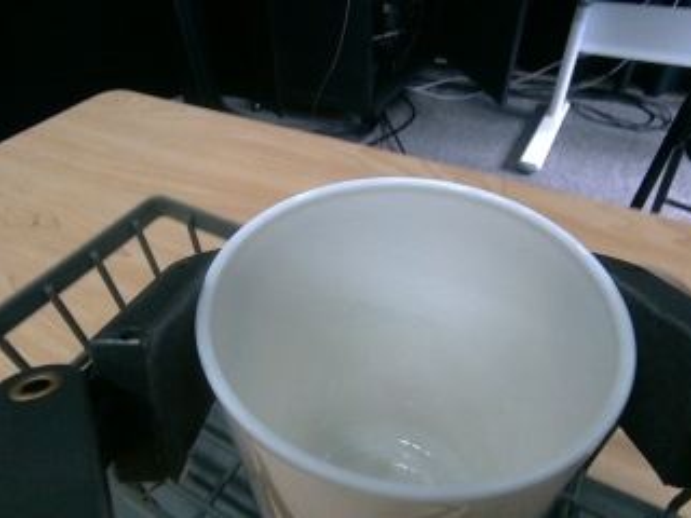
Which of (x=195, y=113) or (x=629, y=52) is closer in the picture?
(x=195, y=113)

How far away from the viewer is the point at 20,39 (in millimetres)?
962

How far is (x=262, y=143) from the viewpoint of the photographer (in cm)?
42.8

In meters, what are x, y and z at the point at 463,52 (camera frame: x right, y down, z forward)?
(0.437, -0.766, 1.730)

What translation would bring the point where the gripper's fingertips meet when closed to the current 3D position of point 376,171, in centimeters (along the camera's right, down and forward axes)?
(1.6, -7.8, 27.4)

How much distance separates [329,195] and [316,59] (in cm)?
147.5

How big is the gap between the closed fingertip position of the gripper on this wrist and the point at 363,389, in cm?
3.7

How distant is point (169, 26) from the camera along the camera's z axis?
1.262 metres

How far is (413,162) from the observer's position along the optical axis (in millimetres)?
394

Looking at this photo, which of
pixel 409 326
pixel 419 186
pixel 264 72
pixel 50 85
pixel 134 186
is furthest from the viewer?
pixel 264 72

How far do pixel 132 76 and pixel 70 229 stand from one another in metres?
1.050

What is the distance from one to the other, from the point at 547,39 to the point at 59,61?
5.254 ft

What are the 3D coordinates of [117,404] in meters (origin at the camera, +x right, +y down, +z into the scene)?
(-0.033, 0.021, 0.067)

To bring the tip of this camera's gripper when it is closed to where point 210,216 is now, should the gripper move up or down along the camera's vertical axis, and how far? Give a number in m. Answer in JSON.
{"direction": "up", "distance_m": 0.023}

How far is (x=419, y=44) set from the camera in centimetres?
181.9

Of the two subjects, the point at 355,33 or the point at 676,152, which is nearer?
the point at 676,152

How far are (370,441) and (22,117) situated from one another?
116.2cm

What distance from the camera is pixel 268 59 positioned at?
4.847 ft

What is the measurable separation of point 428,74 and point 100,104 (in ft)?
5.546

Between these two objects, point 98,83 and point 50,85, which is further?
point 98,83

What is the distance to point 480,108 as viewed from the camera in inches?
67.96

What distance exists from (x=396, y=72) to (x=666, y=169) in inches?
39.84

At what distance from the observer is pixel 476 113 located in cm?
170.0

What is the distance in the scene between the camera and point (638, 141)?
59.75 inches

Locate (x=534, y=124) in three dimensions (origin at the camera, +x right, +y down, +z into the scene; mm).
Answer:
(662, -473, 1630)

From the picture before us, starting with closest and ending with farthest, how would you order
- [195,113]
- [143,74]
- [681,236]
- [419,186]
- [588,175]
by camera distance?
[419,186] < [681,236] < [195,113] < [143,74] < [588,175]

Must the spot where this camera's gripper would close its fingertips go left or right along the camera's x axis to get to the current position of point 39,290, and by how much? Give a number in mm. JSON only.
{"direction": "left", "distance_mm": 113}
